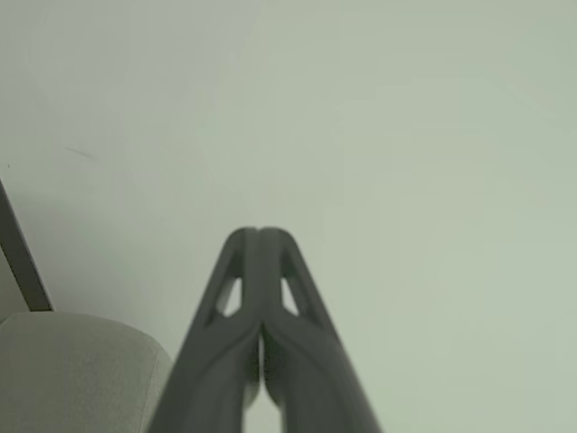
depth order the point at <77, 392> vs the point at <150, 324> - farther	the point at <150, 324>
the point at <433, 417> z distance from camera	47.3 inches
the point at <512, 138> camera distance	31.6 inches
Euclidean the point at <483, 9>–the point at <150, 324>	30.5 inches
